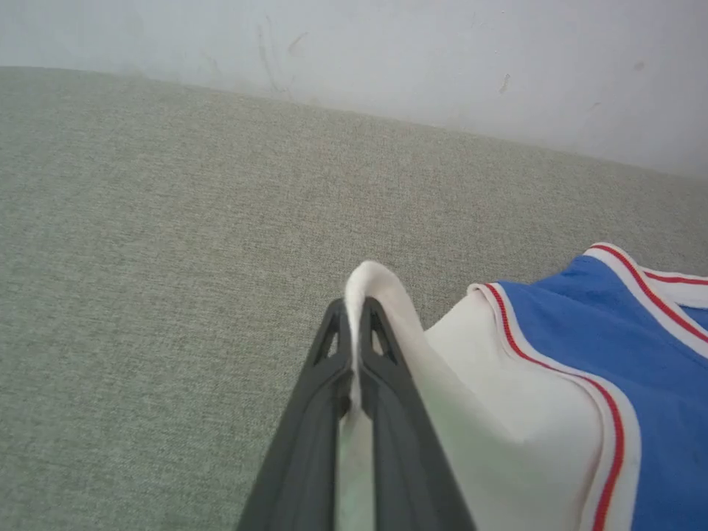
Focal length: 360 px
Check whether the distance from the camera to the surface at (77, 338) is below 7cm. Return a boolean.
false

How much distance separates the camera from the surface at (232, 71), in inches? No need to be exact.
17in

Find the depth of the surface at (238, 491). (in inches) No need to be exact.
5in

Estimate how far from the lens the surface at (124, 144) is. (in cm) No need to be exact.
24cm

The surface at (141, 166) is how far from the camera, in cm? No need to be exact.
23cm

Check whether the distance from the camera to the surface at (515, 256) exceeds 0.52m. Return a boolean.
false

